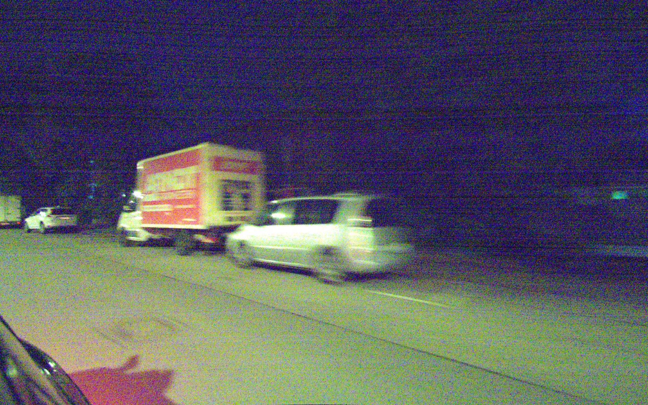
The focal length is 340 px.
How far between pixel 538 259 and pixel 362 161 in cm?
559

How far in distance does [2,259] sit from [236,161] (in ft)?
26.4

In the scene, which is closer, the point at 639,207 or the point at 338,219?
the point at 338,219

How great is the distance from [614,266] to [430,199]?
4.97 metres

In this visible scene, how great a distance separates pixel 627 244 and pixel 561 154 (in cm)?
326

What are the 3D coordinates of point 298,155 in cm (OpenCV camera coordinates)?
(-133, -292, 2189)

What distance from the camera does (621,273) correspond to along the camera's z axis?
22.5ft

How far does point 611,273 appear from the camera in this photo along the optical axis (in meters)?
6.86

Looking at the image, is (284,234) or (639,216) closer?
(284,234)

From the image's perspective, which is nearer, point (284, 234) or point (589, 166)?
point (284, 234)

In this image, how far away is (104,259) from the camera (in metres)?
10.0

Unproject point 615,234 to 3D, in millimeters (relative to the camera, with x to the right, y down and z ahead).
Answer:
(7499, 821, 8514)

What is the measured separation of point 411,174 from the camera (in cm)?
1150

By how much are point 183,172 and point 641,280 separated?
11017mm

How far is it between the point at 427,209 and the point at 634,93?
551 centimetres

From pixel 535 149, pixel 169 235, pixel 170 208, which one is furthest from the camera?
pixel 169 235

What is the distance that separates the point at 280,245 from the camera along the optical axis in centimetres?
726

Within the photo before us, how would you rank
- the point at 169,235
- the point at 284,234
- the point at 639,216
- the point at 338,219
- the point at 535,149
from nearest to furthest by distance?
1. the point at 338,219
2. the point at 284,234
3. the point at 535,149
4. the point at 639,216
5. the point at 169,235

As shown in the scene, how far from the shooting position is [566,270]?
23.5ft

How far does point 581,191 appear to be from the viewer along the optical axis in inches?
349

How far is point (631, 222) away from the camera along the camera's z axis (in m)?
8.35

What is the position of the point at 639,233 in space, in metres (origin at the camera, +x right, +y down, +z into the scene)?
(7.90, 0.76, 8.30)

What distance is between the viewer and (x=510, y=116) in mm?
7329
